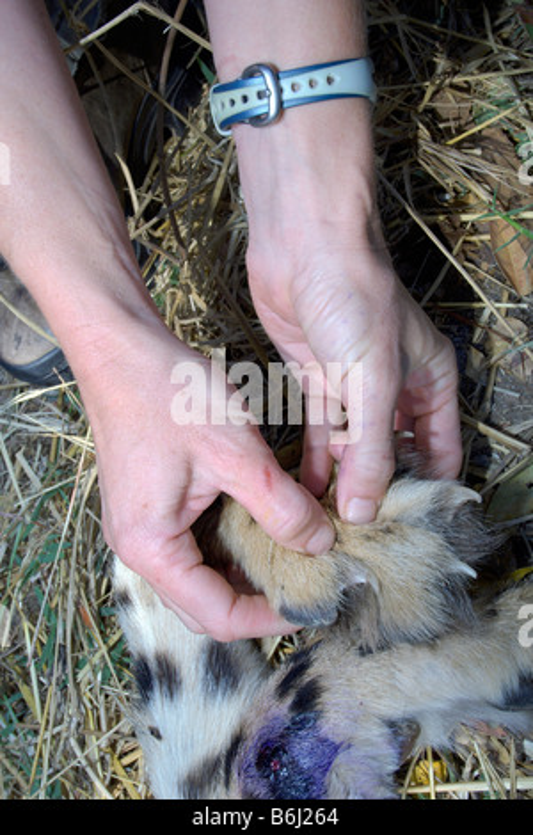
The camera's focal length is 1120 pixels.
the wristwatch distance to camera (cm) = 40.6
depth at the surface at [452, 569] (cm) = 42.4
the surface at [269, 599] depth from viewpoint (cm) = 43.3
the wristwatch @ [286, 91]–the surface at [279, 418] distance (cm) = 18.1
the surface at [452, 569] to the surface at [187, 468] dist (cm) = 11.0
the surface at [279, 418] camera range (cm) = 54.3
